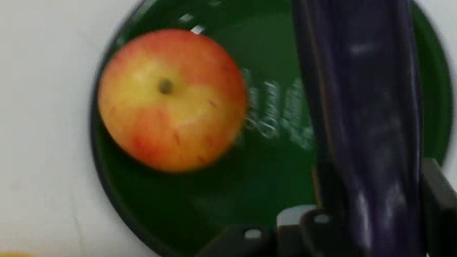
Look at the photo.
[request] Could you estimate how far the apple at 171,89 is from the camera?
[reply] It's about 13.5 in away.
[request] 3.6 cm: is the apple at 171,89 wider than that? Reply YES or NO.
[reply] YES.
